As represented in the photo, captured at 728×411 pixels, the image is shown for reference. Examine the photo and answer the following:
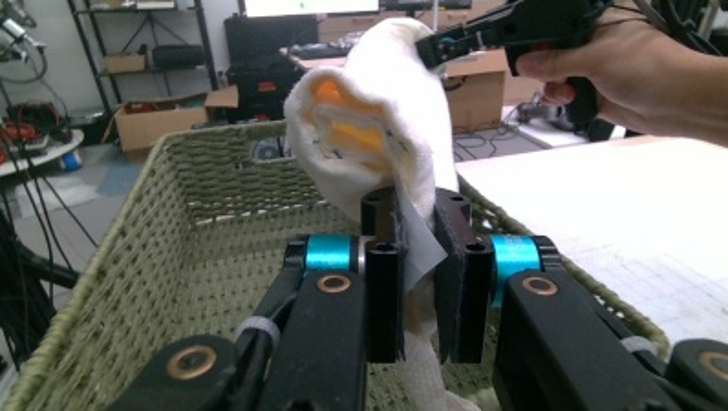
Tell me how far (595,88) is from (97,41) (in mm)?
3303

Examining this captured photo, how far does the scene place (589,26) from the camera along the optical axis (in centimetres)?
27.0

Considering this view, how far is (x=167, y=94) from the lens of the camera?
303.5cm

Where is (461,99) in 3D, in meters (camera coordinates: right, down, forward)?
(0.641, -0.695, 2.579)

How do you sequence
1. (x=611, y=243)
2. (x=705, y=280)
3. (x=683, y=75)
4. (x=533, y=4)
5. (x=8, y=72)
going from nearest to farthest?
(x=683, y=75) → (x=533, y=4) → (x=705, y=280) → (x=611, y=243) → (x=8, y=72)

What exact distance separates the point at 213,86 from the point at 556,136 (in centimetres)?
232.9

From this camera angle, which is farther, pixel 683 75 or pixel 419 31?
pixel 419 31

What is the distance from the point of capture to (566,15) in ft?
0.864

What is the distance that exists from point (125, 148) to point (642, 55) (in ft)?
8.756

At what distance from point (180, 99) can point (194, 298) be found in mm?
2580

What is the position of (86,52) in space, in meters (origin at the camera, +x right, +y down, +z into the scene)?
(-1.716, -0.953, 2.476)

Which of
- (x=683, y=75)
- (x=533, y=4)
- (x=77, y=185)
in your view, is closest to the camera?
(x=683, y=75)

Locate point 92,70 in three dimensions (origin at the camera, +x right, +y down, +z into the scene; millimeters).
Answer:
(-1714, -855, 2522)

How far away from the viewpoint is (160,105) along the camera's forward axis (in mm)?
2570

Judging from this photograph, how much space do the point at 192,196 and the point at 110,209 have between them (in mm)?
1840

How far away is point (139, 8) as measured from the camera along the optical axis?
2536 millimetres

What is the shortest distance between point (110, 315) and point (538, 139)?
2.608m

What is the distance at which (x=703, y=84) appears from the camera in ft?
0.770

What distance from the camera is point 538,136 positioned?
99.32 inches

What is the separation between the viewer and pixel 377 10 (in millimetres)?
1763

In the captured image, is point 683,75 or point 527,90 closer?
point 683,75

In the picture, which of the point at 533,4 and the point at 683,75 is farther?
the point at 533,4

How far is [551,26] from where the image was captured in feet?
0.887
